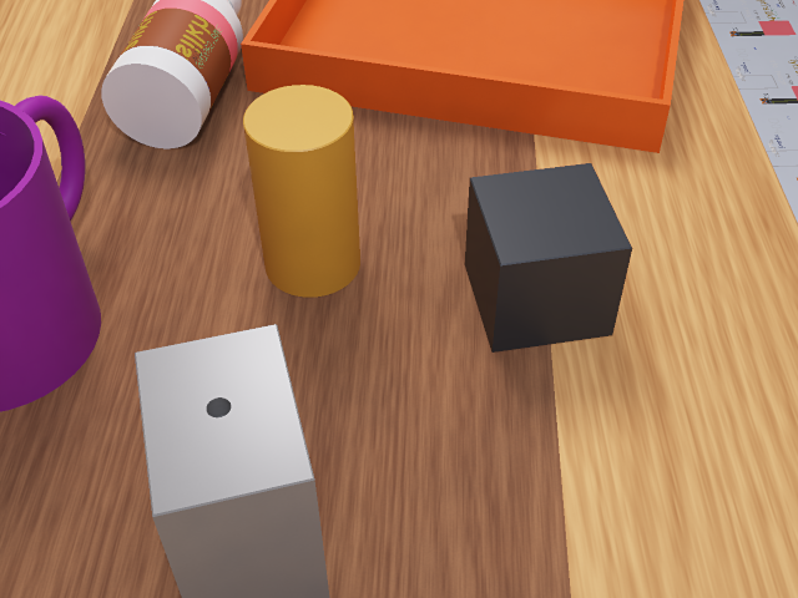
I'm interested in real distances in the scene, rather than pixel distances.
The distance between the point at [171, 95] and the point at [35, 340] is 6.1 in.
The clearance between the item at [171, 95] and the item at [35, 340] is 2.1 in.
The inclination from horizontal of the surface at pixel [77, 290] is 90°.
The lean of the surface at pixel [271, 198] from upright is 0°.
